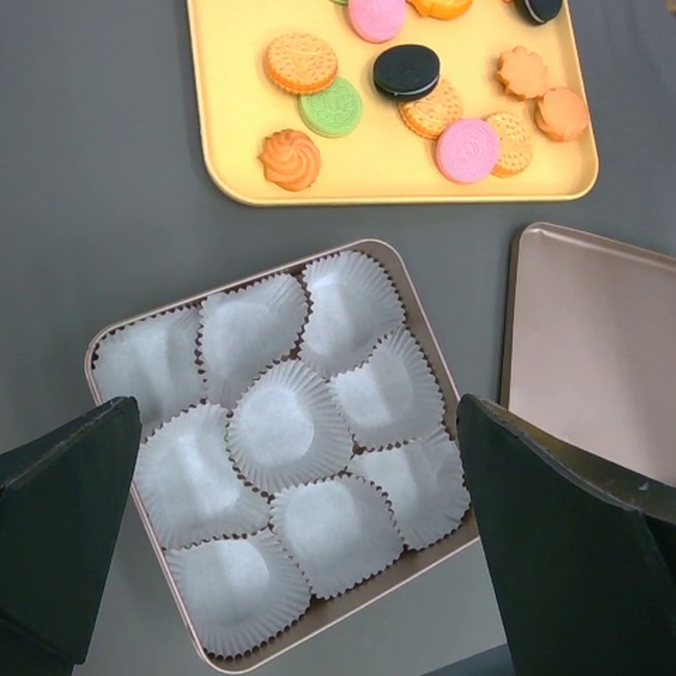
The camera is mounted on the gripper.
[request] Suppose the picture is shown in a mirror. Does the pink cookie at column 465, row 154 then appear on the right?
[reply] no
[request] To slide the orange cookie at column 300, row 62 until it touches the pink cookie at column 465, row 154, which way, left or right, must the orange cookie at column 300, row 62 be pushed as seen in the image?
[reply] right
